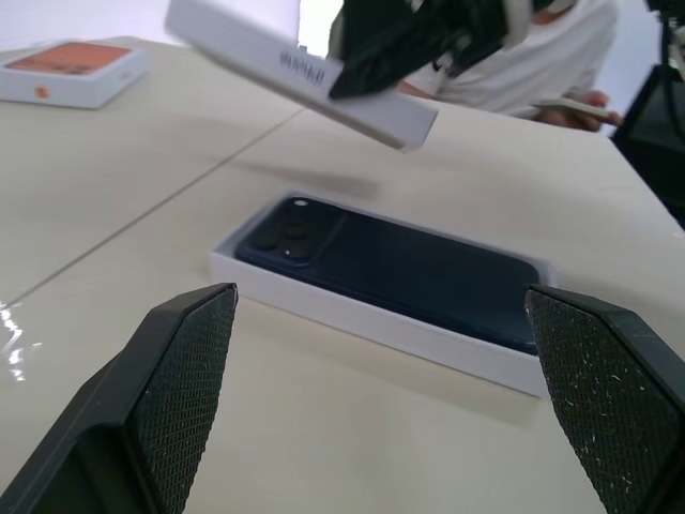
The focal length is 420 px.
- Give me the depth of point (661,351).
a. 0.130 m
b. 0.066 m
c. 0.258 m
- b. 0.066 m
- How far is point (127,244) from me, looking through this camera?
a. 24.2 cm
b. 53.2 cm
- a. 24.2 cm
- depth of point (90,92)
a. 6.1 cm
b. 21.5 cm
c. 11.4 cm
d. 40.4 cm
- d. 40.4 cm
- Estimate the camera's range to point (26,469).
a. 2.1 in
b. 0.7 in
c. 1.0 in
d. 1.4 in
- a. 2.1 in
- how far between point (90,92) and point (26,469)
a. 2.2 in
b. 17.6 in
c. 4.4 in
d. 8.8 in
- b. 17.6 in
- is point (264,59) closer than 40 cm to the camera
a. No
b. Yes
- b. Yes
